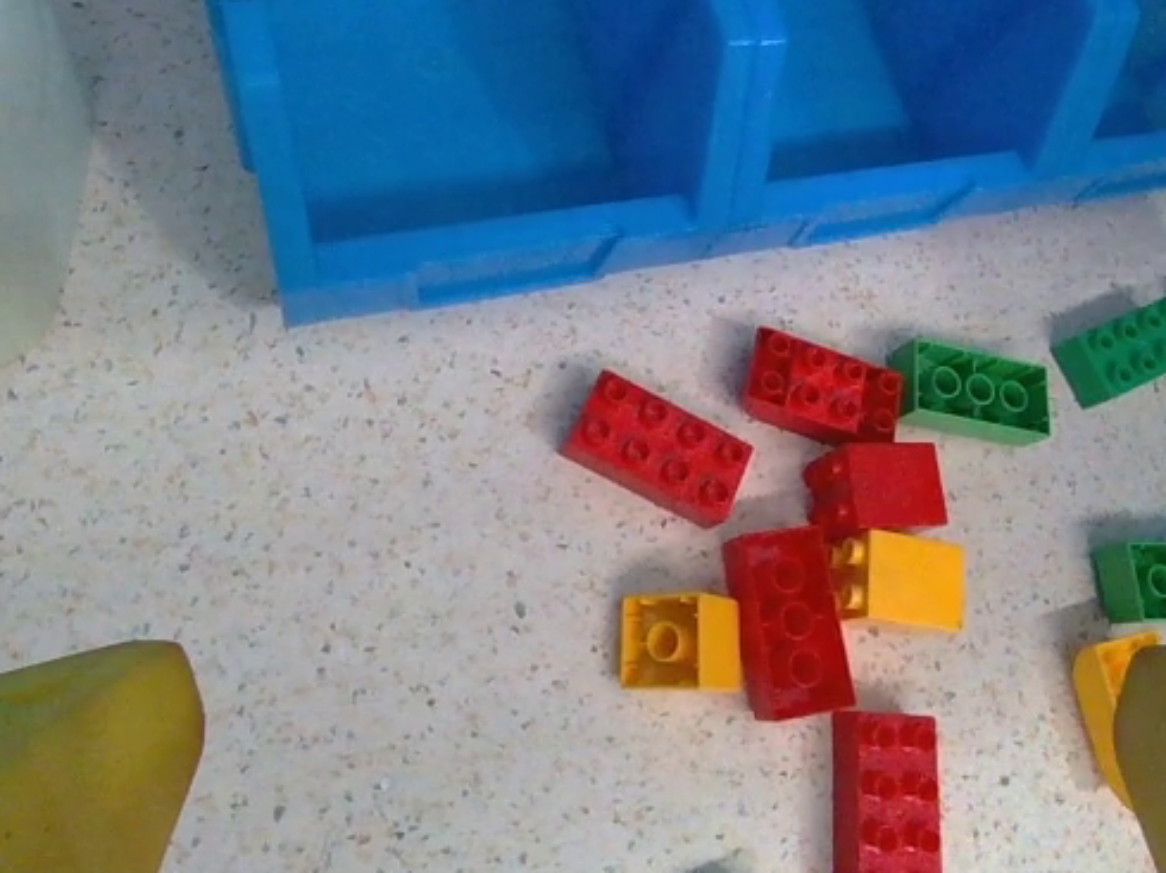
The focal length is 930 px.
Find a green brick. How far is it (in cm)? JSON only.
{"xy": [960, 391], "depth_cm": 38.0}
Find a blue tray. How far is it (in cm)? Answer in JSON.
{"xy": [548, 34], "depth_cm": 39.8}
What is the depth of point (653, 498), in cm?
34.0
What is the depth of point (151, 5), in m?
0.358
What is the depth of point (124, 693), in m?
0.081
